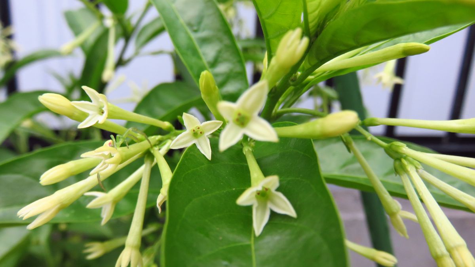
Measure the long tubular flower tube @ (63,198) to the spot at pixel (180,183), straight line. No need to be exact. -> 25mm
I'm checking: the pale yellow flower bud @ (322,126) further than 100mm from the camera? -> No
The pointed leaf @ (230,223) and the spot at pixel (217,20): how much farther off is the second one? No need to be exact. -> 44mm
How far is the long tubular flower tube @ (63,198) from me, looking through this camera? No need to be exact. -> 80mm
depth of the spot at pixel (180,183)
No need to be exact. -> 72mm
